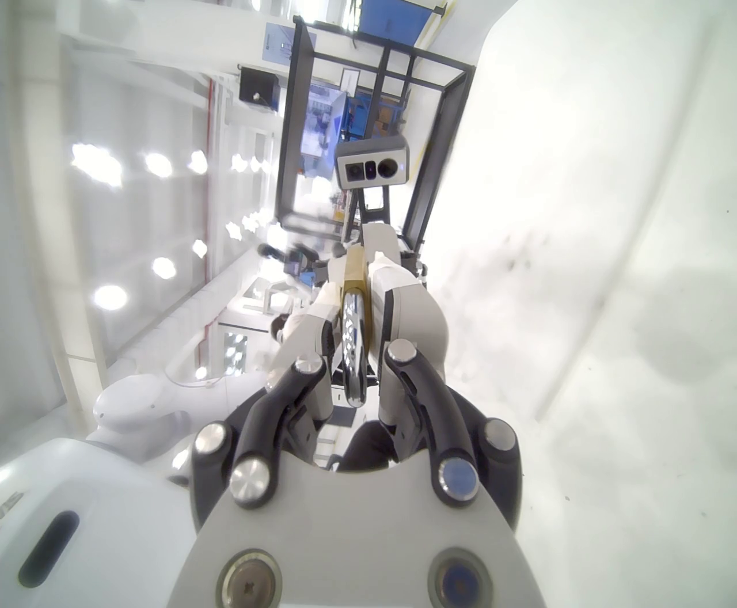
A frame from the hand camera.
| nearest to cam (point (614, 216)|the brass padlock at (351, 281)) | the brass padlock at (351, 281) |
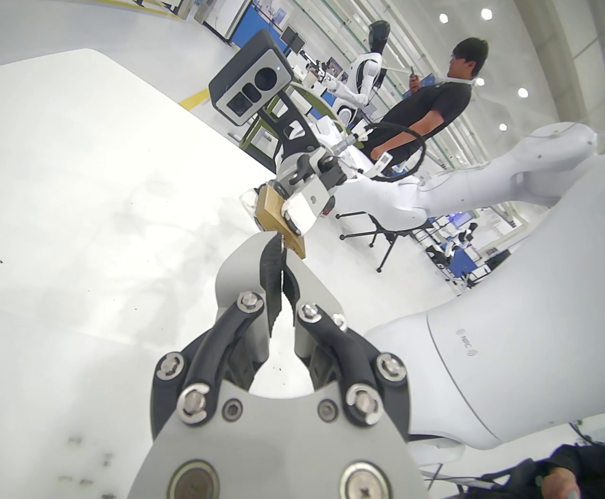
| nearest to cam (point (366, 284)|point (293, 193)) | point (293, 193) |
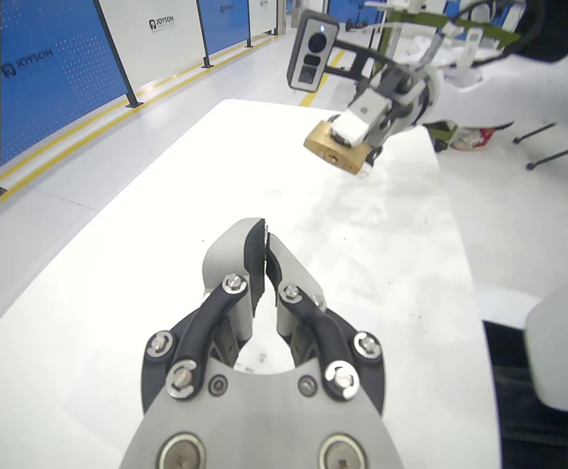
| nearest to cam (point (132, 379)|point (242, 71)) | point (132, 379) |
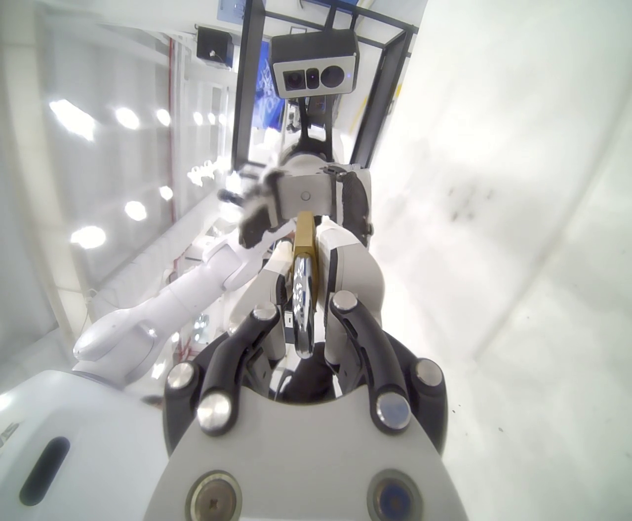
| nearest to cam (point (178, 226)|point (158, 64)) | point (158, 64) |
